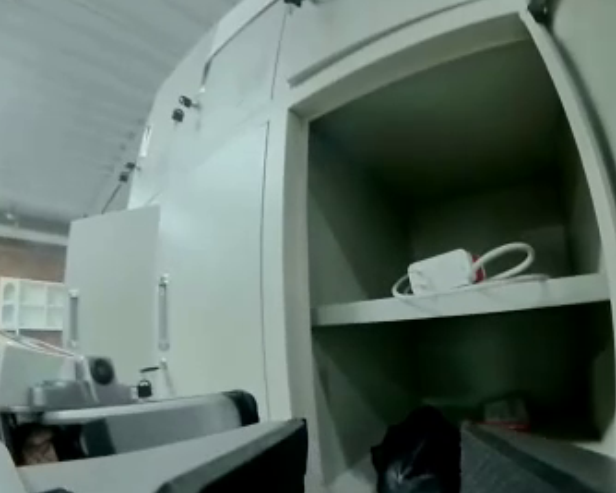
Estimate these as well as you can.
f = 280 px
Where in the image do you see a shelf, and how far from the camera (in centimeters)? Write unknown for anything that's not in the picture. column 467, row 296, 19.3 centimeters
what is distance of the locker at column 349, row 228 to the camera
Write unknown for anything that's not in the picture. 40.6 centimeters
